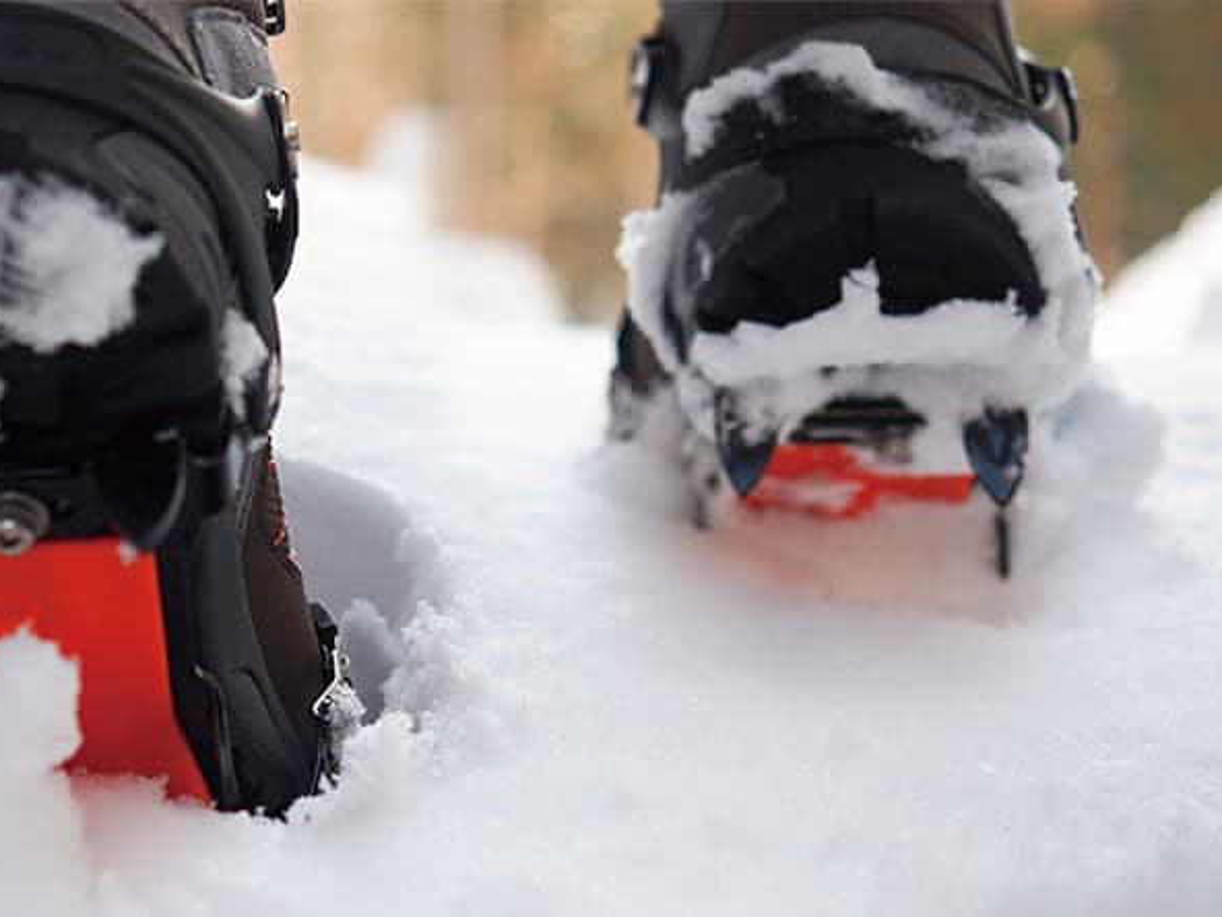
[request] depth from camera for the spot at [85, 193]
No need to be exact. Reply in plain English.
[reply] From where the picture was taken, the spot at [85, 193] is about 431 mm away.
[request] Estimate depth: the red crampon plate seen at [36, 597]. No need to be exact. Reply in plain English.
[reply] In this image, the depth of the red crampon plate seen at [36, 597] is roughly 450 mm.
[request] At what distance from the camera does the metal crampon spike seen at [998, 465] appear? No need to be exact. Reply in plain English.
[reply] Measured from the camera, the metal crampon spike seen at [998, 465] is 563 mm away.
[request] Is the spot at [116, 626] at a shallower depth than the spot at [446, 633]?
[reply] Yes.
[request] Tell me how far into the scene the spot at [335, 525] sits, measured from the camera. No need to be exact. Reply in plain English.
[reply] From the viewpoint of this photo, the spot at [335, 525] is 590 mm away.
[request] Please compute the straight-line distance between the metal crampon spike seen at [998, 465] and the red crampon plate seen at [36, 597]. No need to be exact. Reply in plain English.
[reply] The estimated distance from the red crampon plate seen at [36, 597] to the metal crampon spike seen at [998, 465] is 222 mm.
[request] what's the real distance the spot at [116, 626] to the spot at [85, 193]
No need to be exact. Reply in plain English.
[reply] The segment joining the spot at [116, 626] and the spot at [85, 193] has a length of 78 mm.
